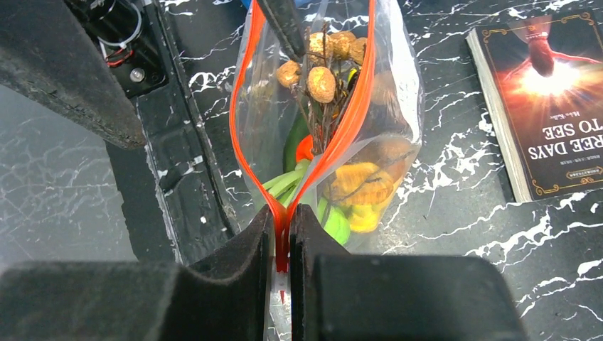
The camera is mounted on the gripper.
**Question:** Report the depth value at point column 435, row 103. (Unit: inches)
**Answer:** approximately 14.4 inches

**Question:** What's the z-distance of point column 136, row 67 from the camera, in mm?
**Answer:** approximately 407 millimeters

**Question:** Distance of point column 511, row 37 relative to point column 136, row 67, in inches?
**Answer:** approximately 18.4 inches

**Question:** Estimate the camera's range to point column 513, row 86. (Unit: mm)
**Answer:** approximately 344 millimeters

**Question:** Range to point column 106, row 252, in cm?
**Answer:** approximately 37.6 centimeters

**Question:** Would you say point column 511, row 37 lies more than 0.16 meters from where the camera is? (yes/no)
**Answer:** yes

